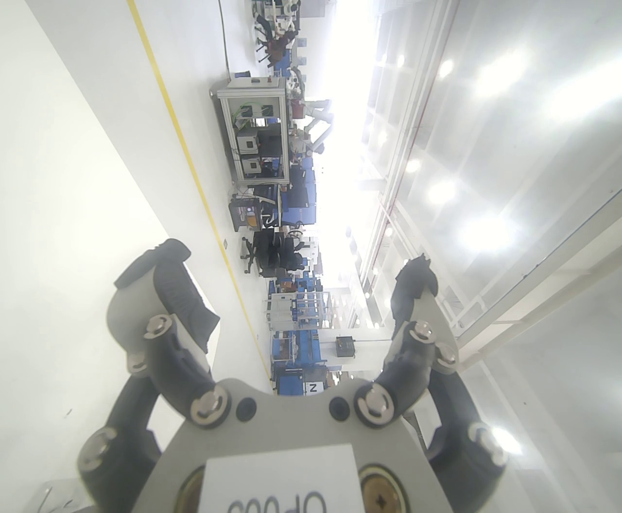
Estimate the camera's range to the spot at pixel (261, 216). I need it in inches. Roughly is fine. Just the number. 143
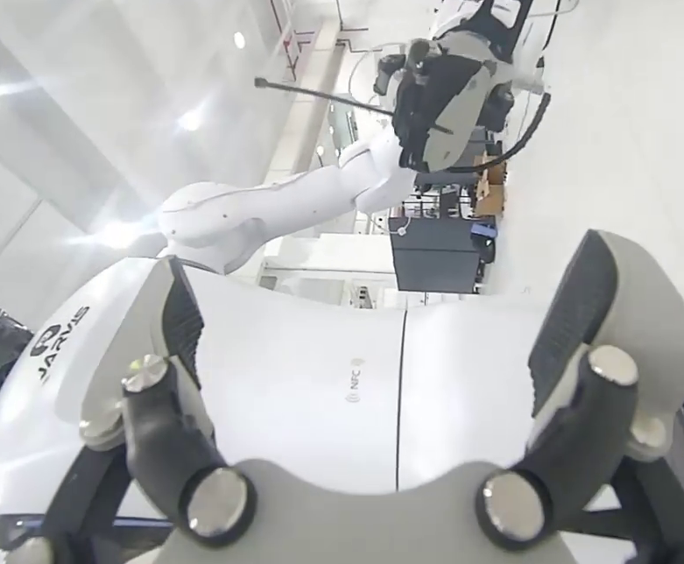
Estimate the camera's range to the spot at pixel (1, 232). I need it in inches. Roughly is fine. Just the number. 162
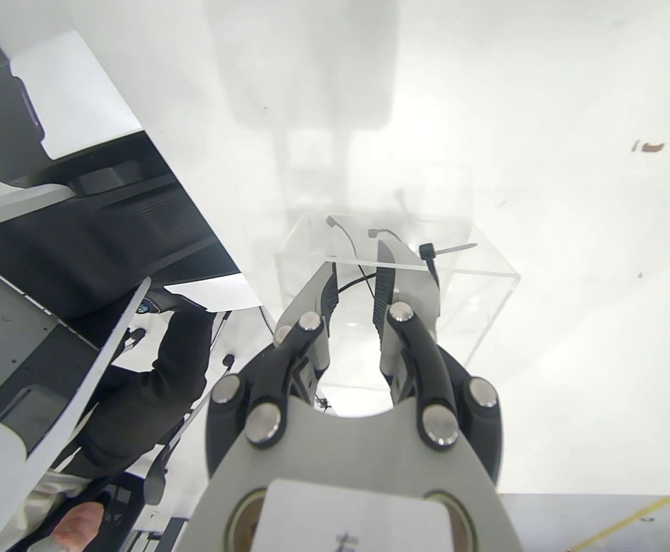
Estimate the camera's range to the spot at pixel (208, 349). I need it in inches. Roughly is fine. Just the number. 30
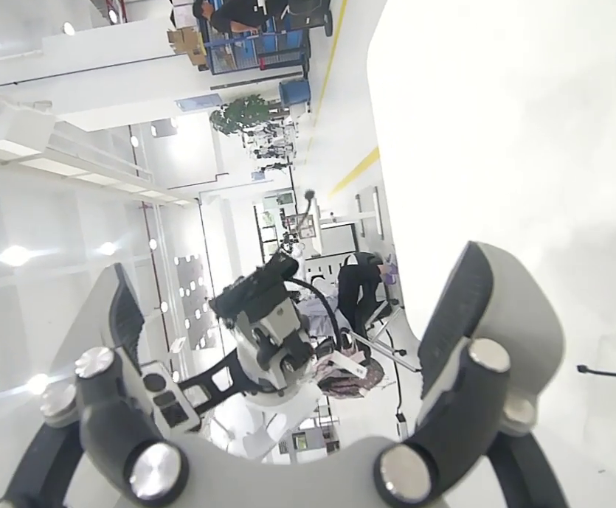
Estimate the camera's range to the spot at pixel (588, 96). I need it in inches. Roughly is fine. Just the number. 9
